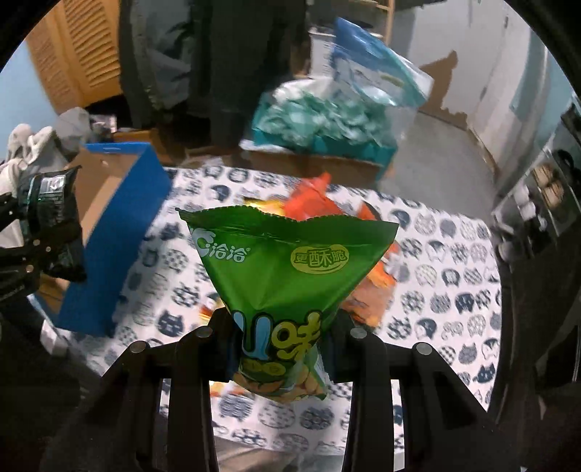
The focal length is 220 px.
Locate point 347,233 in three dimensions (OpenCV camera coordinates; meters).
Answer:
(0.026, -0.001, 0.084)

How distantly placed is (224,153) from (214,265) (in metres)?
0.780

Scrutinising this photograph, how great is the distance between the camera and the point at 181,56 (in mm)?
436

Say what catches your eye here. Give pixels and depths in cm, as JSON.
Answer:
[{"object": "green snack bag", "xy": [287, 268], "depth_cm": 8.2}, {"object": "cat-print tabletop", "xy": [454, 290], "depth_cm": 28.1}]

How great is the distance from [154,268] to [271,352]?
0.939 feet

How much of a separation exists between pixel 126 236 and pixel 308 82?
561 mm

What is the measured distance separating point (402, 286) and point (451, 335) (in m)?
0.124

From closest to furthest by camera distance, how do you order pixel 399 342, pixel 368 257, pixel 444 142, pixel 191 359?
pixel 191 359, pixel 368 257, pixel 399 342, pixel 444 142

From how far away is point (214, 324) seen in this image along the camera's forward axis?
8.5 cm

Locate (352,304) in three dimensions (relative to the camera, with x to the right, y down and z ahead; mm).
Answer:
(78, 77, 230)

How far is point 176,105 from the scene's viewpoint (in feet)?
1.809

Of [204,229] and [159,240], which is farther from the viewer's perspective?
[159,240]

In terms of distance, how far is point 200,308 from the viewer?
0.932 feet

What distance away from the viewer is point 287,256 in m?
0.085

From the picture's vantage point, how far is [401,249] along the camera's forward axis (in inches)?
12.80

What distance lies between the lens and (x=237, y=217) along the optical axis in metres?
0.086

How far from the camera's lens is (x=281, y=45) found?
43.3 cm

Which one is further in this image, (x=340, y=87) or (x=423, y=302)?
(x=340, y=87)
